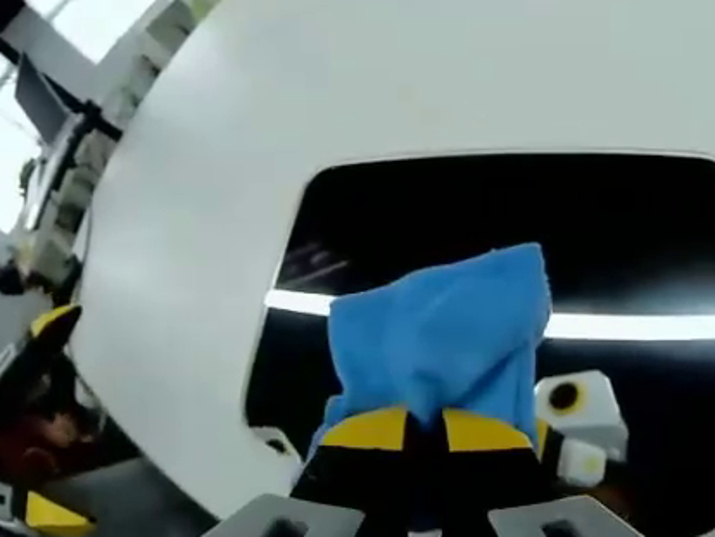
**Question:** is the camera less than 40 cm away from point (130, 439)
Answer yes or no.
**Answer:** yes

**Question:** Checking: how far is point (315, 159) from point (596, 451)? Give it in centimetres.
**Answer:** 22.0

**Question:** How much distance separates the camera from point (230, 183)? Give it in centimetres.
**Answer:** 27.5

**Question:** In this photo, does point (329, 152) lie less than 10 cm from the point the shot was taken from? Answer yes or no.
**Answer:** no

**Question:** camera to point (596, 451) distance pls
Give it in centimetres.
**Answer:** 9.5

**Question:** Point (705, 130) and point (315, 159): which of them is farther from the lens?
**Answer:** point (315, 159)

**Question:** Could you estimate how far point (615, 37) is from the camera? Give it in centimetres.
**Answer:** 14.3

